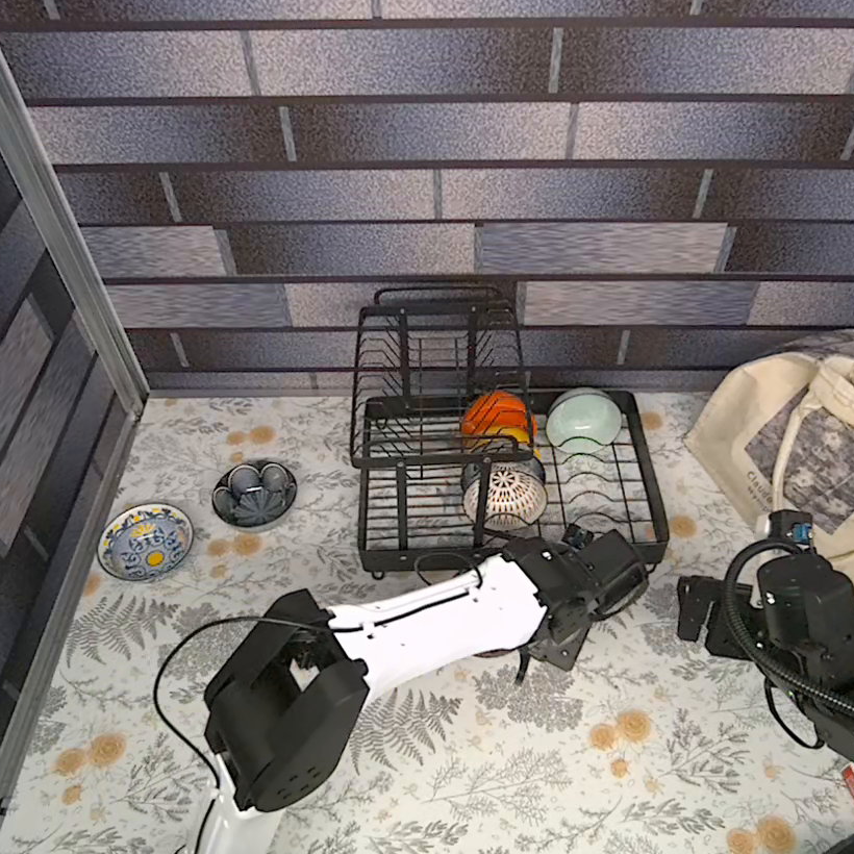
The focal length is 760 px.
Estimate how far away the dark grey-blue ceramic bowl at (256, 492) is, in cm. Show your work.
Opposite edges: (215, 492), (296, 492)
Physical span ≈ 11.4 cm
Span in the image = 296 − 215 = 81 px
Distance = focal length × physical span ÷ span in the image = 760 × 11.4 ÷ 81 = 107.0 cm
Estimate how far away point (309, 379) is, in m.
1.258
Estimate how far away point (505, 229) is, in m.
1.055
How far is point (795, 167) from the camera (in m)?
0.985
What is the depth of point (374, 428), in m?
1.172
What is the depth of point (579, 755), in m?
0.872
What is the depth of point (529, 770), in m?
0.862
